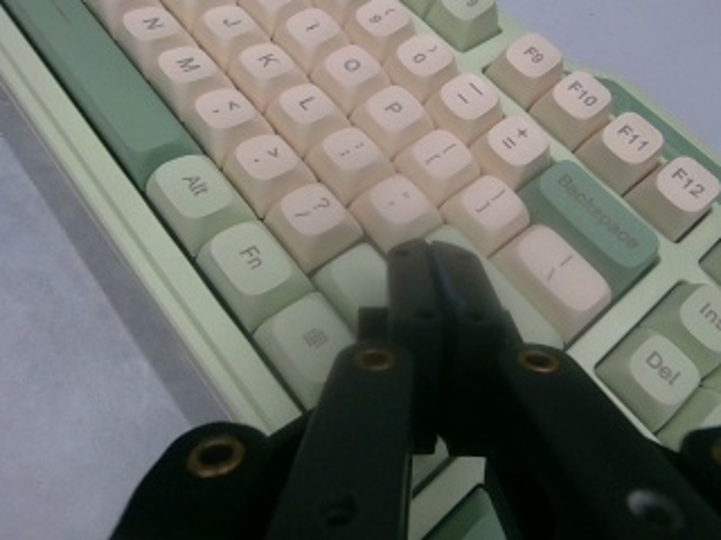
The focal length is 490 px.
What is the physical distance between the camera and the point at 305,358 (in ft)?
0.329

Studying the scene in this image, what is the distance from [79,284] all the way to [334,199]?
7.2cm

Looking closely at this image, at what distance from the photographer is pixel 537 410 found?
0.199 feet

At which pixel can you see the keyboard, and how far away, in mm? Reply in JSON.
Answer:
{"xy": [361, 124], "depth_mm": 134}

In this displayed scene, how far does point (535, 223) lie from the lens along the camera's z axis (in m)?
0.124

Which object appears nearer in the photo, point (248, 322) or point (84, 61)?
point (248, 322)

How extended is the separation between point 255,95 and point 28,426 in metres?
0.098

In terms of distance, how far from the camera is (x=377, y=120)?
0.433 feet

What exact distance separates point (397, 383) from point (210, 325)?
0.058 meters

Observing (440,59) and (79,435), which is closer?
(79,435)

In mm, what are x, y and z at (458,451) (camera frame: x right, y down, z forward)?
(16, 29, 79)

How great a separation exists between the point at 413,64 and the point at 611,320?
8.8 centimetres

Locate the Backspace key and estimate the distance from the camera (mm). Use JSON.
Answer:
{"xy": [591, 226], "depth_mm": 119}

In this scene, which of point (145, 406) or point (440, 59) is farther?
point (440, 59)

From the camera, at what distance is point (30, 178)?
0.145m

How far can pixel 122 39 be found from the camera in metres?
0.140

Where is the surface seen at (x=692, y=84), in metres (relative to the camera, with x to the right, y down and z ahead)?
(0.150, -0.084, 0.211)

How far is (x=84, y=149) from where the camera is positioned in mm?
127

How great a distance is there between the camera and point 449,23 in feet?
0.496
